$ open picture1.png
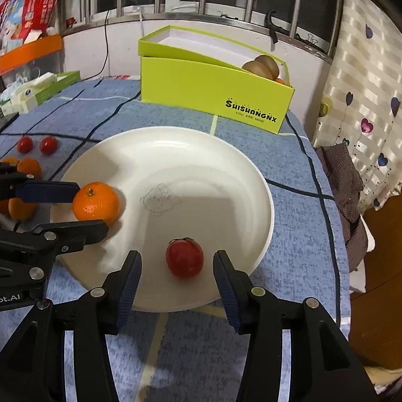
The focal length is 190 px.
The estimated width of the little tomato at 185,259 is 1 inch.
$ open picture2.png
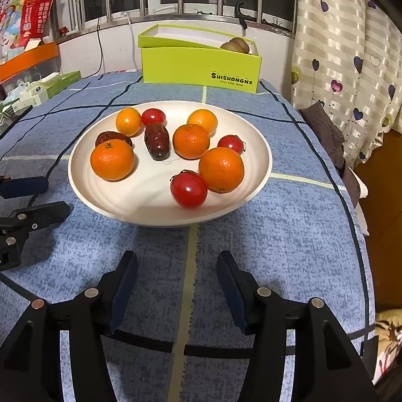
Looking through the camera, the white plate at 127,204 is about 6 inches away.
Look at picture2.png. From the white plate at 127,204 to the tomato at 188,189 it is 2 inches.
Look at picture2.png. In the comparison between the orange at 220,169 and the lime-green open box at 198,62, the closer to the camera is the orange.
